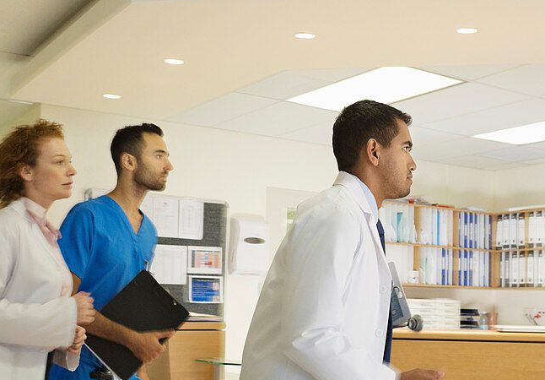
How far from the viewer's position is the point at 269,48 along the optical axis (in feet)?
13.9

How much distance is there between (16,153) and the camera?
8.08 ft

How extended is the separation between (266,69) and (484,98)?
1.72m

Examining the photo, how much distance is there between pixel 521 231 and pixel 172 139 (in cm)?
344

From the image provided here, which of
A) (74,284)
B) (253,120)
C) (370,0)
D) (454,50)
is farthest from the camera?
(253,120)

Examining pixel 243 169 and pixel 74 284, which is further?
pixel 243 169

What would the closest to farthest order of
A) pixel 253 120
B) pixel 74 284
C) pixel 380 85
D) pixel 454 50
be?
pixel 74 284 → pixel 454 50 → pixel 380 85 → pixel 253 120

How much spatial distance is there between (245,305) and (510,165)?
3.10m

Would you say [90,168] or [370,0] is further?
[90,168]

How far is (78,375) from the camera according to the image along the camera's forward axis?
2516 millimetres

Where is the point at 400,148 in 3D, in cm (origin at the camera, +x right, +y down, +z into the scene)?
(31, -10, 194)

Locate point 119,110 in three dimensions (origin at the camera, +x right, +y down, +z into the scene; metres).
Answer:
(-1.08, -0.56, 5.87)

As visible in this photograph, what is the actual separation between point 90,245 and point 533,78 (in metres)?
3.34

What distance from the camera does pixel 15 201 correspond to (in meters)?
2.38

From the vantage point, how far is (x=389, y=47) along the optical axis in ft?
13.4

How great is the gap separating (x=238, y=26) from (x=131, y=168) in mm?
1276

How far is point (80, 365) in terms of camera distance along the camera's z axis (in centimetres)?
251

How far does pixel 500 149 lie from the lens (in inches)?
281

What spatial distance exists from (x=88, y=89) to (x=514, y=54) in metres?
2.70

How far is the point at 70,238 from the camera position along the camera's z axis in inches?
104

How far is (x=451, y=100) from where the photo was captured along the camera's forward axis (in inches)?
218

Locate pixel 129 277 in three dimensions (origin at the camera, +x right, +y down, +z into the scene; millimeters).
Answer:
(-474, 292, 2709)

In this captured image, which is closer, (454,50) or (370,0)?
(370,0)
